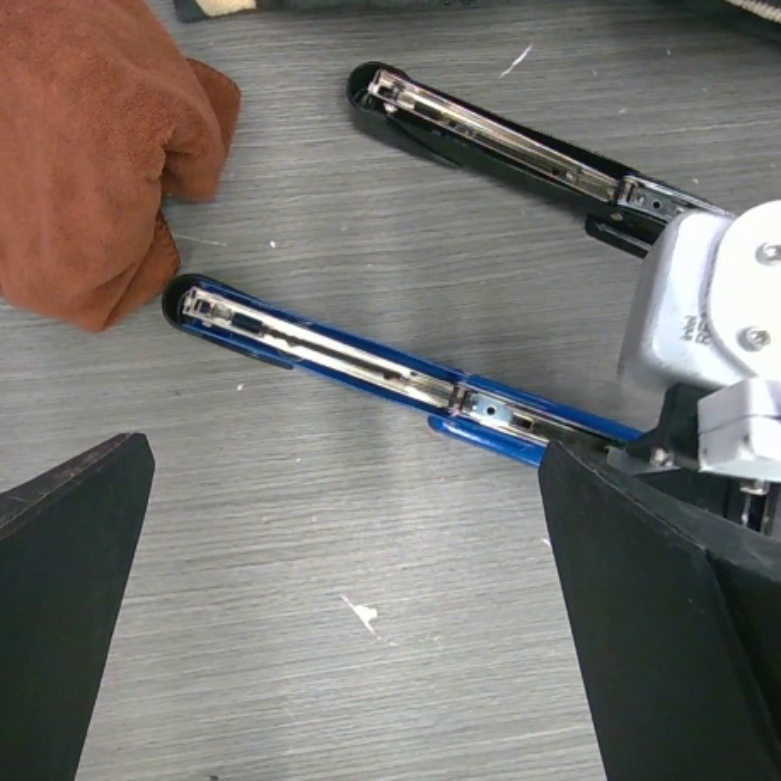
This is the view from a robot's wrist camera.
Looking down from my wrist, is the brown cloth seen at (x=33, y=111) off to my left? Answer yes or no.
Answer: Yes.
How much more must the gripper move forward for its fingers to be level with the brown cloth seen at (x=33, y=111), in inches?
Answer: 6.0 inches.
